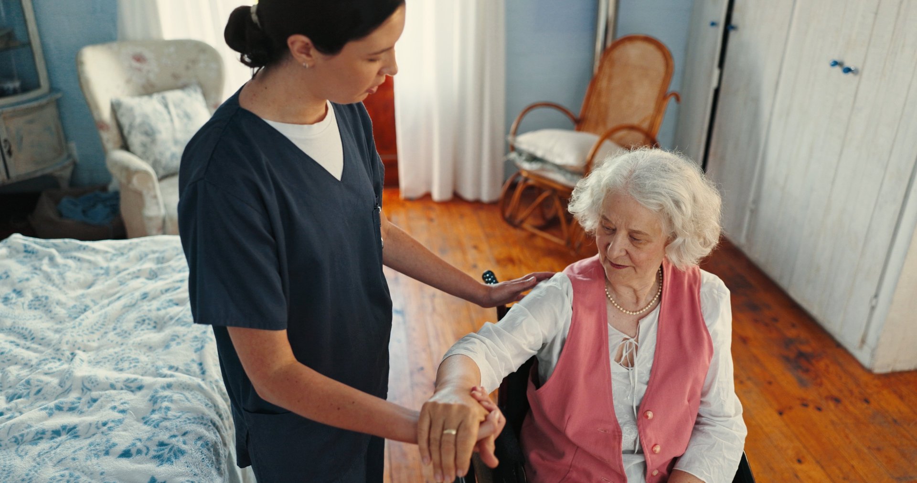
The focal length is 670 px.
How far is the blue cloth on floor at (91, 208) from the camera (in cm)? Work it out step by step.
Endpoints: (56, 207), (119, 207)
Actual span ~ 34.2 cm
Apparent span = 119 - 56 = 63 px
Depth = focal length * actual span / apparent span = 670 * 34.2 / 63 = 363.7 cm
